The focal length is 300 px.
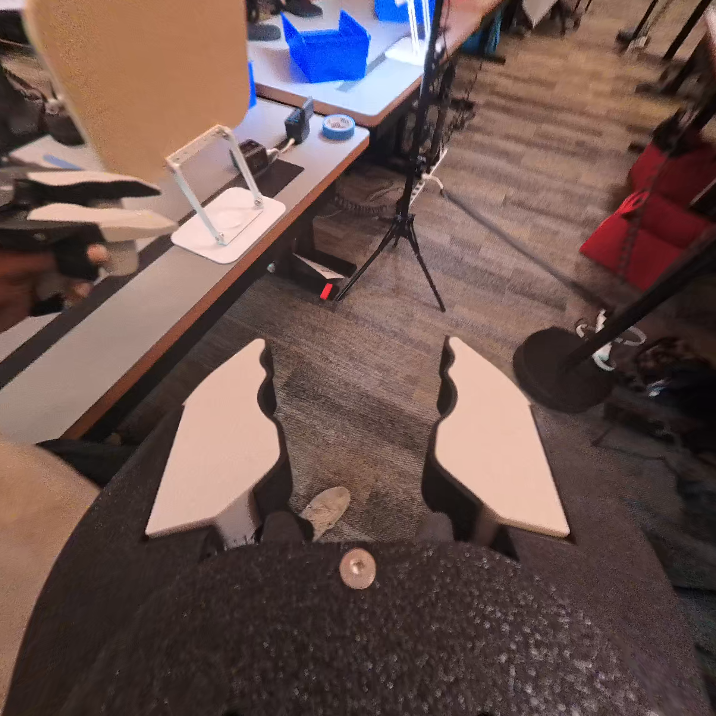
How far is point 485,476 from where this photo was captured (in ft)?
0.22

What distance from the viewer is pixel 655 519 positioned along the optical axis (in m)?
1.04

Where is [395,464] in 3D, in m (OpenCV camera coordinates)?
(0.137, 0.395, 1.110)

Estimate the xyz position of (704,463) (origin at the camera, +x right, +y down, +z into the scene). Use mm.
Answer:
(1311, 400, 1136)

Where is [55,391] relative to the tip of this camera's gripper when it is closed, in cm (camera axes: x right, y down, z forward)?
(-47.7, 6.1, 33.0)

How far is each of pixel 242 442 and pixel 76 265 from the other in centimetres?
27.7

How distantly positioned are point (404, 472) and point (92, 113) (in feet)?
3.75

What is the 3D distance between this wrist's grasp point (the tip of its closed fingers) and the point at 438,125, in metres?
2.06

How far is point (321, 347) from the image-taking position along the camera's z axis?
1.35 meters

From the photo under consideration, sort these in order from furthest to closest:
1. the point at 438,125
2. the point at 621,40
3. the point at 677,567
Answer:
the point at 621,40, the point at 438,125, the point at 677,567

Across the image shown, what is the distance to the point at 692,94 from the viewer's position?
9.444 feet

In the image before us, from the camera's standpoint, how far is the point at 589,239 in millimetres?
1637

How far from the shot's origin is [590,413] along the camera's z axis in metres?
1.23

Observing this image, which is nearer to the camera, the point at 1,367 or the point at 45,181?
the point at 45,181

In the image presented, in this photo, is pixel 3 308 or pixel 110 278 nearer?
pixel 3 308

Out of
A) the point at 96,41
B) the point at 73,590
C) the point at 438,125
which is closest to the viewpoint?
the point at 73,590

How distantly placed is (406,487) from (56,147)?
144.3cm

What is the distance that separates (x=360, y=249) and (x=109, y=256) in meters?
1.54

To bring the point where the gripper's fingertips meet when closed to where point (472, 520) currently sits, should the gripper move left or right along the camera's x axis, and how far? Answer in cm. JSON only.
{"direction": "right", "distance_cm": 2.5}

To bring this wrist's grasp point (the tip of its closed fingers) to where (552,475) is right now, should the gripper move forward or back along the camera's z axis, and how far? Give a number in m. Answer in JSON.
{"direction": "back", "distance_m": 0.076}

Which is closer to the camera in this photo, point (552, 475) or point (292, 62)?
point (552, 475)

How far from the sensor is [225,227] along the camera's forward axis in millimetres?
667

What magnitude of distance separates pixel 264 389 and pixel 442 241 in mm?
1844

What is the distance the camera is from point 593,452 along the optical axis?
115.0cm

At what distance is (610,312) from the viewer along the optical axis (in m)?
1.33

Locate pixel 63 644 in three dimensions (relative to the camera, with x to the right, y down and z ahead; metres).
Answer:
(-0.044, 0.043, 0.045)

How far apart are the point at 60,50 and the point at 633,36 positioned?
5.86 metres
